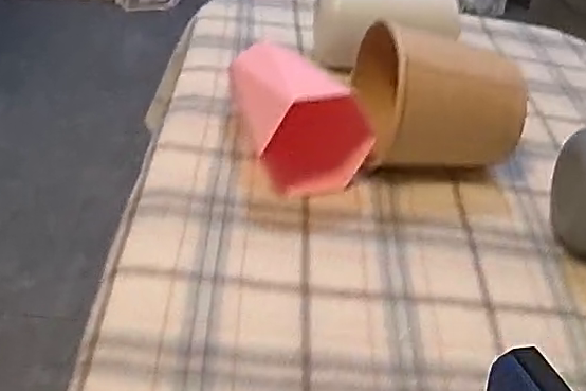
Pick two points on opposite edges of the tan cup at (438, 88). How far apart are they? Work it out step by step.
Real size: about 7.5 cm
Edges: (437, 166), (440, 37)
Size in the image = sqrt((440 - 437)^2 + (166 - 37)^2) = 129 px
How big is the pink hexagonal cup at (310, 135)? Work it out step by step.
Real size: about 10.2 cm
Edges: (260, 44), (340, 190)
Size in the image = sqrt((340 - 260)^2 + (190 - 44)^2) = 166 px
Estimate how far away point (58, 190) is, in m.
1.195
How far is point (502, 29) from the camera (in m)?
0.592
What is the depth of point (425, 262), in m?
0.326
